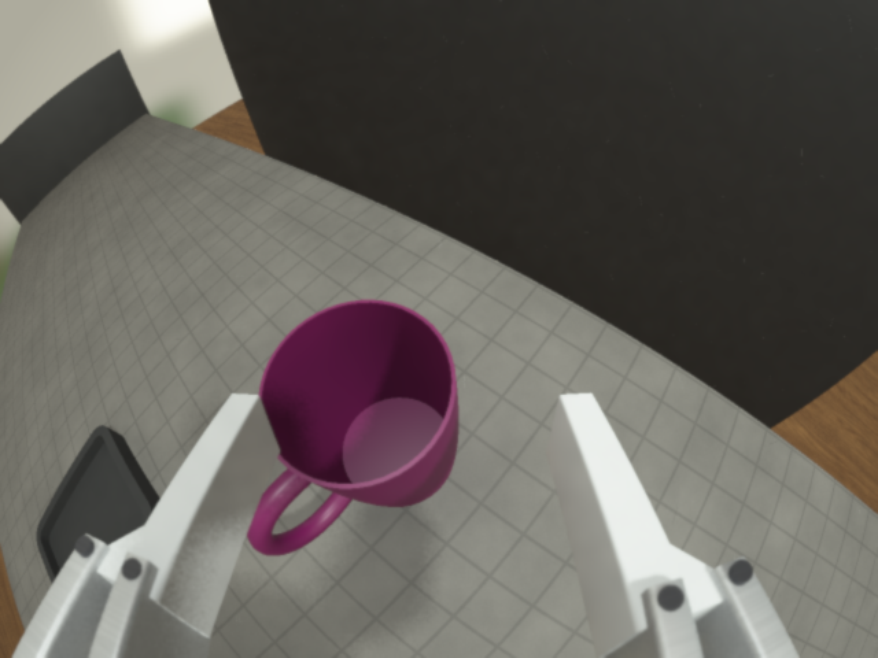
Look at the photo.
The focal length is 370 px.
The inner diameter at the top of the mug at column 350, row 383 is 6.8 centimetres.
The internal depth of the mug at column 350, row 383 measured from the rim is 8.3 centimetres.
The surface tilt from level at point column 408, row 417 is 0°.
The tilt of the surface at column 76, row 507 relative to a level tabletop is 0°.
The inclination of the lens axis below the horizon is 56°.
